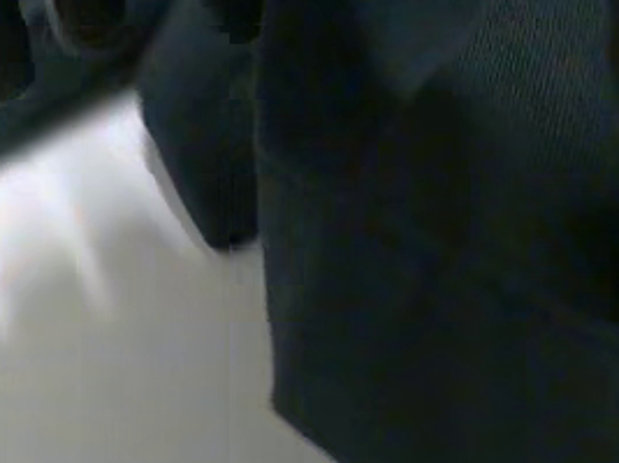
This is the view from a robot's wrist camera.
- point (170, 244) camera distance: 21 centimeters.
- camera depth of point (202, 156): 20 centimeters.
- farther from camera (point (63, 422) vs point (184, 167)): Point (184, 167).
- distance camera to point (3, 417): 18 centimeters.
- camera range to point (172, 325): 19 centimeters.
- depth to point (193, 410): 17 centimeters.
- d(point (170, 244), point (193, 410)): 5 centimeters.
